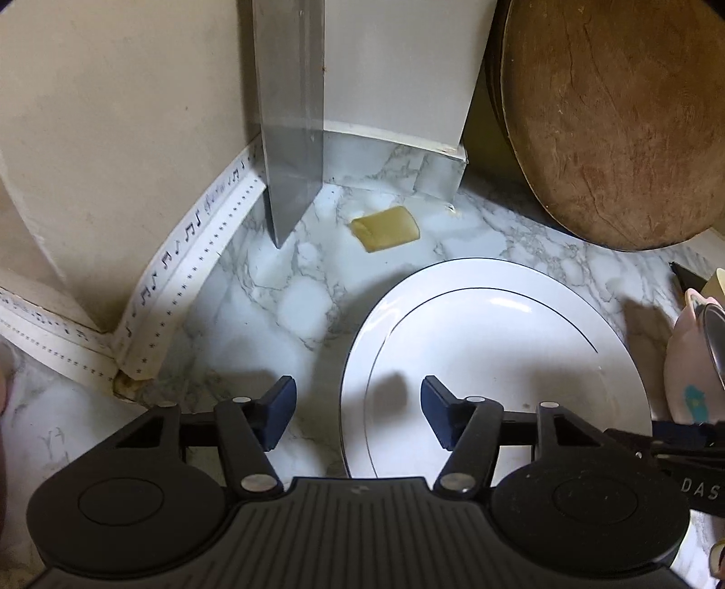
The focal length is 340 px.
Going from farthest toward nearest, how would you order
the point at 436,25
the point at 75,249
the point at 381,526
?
the point at 436,25 → the point at 75,249 → the point at 381,526

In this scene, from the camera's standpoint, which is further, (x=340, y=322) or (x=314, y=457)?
(x=340, y=322)

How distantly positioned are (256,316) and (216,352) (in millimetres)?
36

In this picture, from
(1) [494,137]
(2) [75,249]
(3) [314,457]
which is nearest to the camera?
(2) [75,249]

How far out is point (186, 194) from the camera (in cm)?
15.0

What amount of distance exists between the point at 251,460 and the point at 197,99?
0.16 metres

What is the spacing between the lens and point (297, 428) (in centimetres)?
17.3

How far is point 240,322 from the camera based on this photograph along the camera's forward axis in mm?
208

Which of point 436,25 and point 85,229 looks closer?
point 85,229

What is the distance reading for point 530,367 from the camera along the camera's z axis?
0.675ft

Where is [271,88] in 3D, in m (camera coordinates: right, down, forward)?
(-0.051, -0.123, 0.165)

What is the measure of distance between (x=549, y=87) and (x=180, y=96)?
0.25 meters

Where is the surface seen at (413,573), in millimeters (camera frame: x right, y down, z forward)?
(8, 41, 38)

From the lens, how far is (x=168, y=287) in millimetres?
146

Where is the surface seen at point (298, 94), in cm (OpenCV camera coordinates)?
(-4.1, -14.2, 19.9)

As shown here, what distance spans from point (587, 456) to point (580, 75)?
265 mm

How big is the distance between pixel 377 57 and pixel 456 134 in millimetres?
95

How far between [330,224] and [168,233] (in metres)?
0.15

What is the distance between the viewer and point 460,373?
20.1 cm

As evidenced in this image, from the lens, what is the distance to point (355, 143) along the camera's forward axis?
275mm

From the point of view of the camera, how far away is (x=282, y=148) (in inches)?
8.09

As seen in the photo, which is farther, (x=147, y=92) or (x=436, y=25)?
(x=436, y=25)

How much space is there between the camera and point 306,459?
16.4 centimetres
